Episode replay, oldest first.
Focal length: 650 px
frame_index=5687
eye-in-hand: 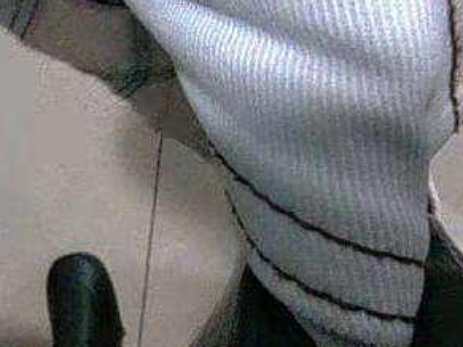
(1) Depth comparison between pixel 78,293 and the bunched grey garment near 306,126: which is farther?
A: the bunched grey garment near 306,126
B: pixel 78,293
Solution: B
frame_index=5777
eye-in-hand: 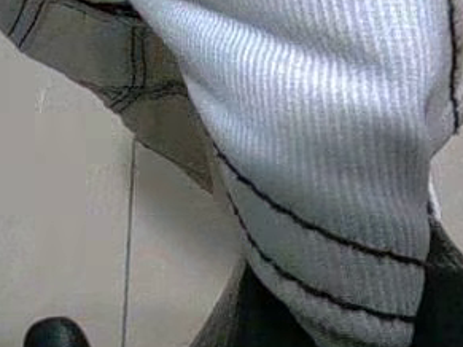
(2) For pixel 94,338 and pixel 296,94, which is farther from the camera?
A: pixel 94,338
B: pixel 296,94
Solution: A
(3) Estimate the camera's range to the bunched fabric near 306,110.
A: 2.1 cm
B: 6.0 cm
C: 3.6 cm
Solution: B
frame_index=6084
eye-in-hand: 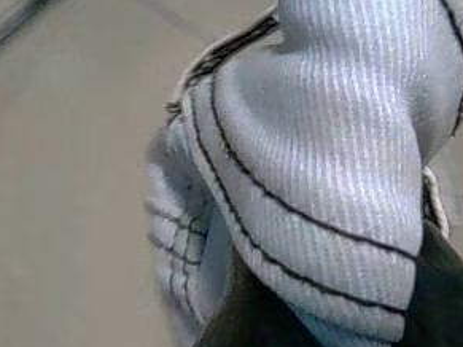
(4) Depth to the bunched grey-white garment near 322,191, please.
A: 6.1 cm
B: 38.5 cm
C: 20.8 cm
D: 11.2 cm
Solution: A
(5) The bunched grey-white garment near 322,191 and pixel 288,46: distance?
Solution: 1.8 cm
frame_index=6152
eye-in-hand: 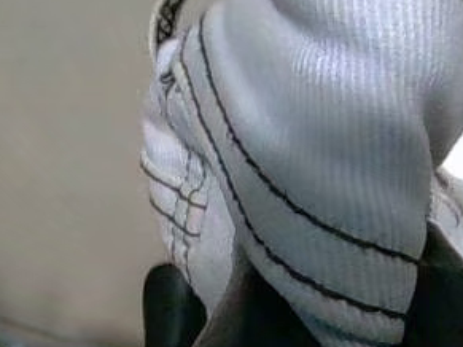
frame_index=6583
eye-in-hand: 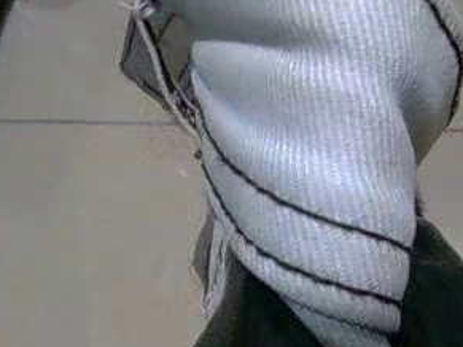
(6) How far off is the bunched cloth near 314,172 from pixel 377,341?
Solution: 1.8 cm
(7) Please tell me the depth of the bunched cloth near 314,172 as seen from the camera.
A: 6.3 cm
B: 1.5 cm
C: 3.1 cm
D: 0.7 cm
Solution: A
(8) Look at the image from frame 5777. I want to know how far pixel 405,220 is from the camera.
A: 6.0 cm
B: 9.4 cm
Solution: A
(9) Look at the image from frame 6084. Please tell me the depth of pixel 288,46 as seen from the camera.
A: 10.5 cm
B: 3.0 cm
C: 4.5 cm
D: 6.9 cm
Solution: D
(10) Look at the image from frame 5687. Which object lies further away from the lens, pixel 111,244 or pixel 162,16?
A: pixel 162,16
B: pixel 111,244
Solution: B
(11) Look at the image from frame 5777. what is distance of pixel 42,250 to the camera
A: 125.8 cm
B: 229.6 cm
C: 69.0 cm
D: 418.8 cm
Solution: C
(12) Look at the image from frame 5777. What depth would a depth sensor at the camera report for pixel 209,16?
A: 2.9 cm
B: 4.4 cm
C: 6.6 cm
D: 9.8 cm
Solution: C
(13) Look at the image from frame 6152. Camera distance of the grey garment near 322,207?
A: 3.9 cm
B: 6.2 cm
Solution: B
